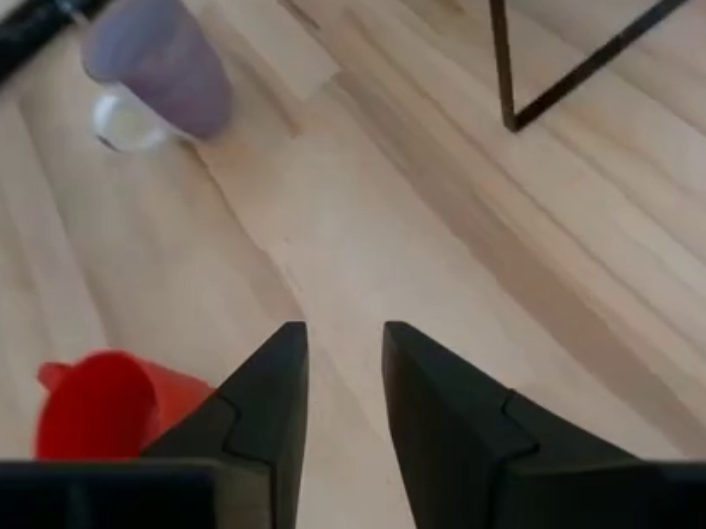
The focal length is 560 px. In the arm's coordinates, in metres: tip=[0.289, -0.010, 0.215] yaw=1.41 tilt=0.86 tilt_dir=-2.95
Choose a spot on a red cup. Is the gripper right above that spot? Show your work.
Red cup: at (119, 401)
Where the gripper would land: (481, 446)
Error right in the picture ≈ -0.212 m
Error up in the picture ≈ 0.031 m
Picture right, in the arm's axes = (cos(yaw), sin(yaw)) = (cos(1.41), sin(1.41)) = (0.160, 0.987)
Picture up, in the arm's axes = (-sin(yaw), cos(yaw)) = (-0.987, 0.160)
Move = error right * picture right + error up * picture up = -0.212 * (0.160, 0.987) + 0.031 * (-0.987, 0.160) = (-0.065, -0.204) m
Target = tip + move = (0.289, -0.010) + (-0.065, -0.204) = (0.224, -0.214) m
Distance to move = sqrt((-0.065)^2 + (-0.204)^2) = 0.214 m
Lined up (within 0.02 m)? 0.214 >= 0.02, so no
